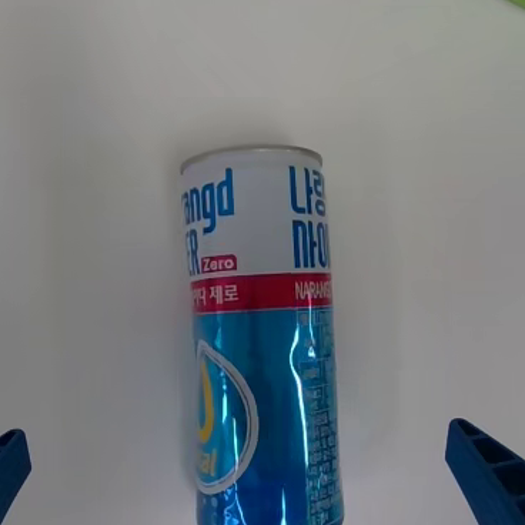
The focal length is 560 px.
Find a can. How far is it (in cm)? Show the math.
Location: (258, 350)
Endpoints: (194, 356), (335, 349)
Span in pixels = √((335 − 194)² + (356 − 349)²) = 141 px
Real span ≈ 4.8 cm
Depth = focal length × real span ÷ span in pixels = 560 × 4.8 ÷ 141 = 19.1 cm
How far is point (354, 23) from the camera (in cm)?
24.4
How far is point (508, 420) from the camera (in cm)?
23.0
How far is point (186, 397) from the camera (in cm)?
22.0
